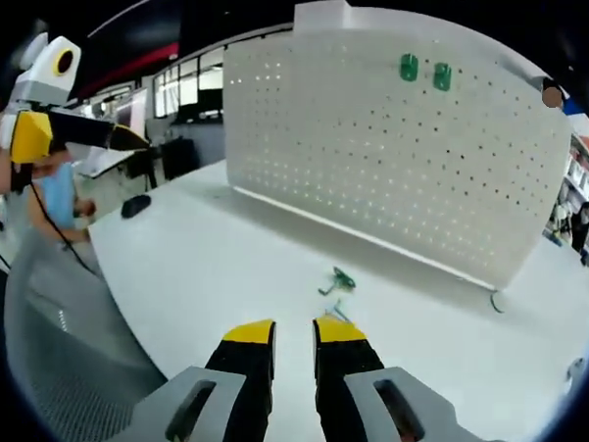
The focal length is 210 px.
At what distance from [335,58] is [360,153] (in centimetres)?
16.8

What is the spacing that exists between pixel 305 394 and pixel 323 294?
0.143 metres

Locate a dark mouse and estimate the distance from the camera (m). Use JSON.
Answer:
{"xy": [134, 206], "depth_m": 0.414}

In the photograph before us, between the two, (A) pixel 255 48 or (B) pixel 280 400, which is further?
(A) pixel 255 48

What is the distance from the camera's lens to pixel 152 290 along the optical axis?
25.0 cm

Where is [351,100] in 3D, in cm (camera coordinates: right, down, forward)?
(9.0, -19.1, 28.0)

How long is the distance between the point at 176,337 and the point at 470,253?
0.473m

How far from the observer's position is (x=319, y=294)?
0.276m

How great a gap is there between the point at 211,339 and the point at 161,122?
513.8 centimetres

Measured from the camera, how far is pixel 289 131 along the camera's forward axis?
0.370m

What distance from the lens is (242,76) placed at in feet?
1.177

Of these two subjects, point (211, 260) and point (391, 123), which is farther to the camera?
point (211, 260)

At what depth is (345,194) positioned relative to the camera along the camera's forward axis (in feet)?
1.208

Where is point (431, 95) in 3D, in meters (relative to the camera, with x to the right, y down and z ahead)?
(0.195, -0.179, 0.207)

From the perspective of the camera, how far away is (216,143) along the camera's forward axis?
2122 millimetres

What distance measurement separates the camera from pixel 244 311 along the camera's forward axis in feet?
0.808

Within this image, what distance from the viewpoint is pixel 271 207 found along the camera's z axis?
0.466 meters

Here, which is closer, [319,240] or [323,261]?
[323,261]

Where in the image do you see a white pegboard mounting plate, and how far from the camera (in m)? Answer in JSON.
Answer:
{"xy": [368, 157], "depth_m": 0.311}
